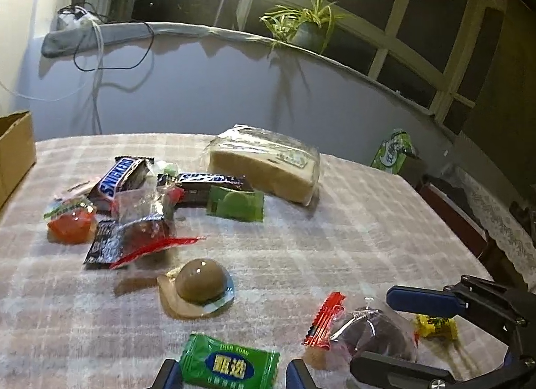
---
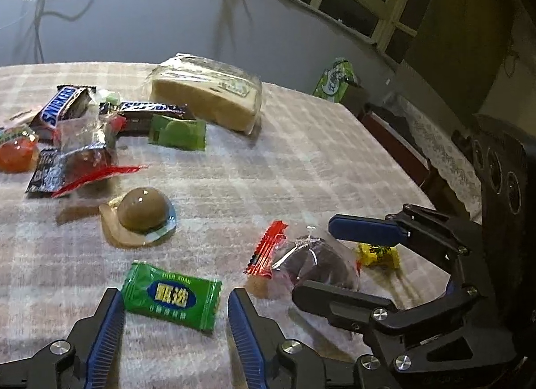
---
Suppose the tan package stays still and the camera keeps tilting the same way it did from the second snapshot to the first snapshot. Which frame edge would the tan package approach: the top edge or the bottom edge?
The bottom edge
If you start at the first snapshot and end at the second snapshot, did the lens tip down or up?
Down
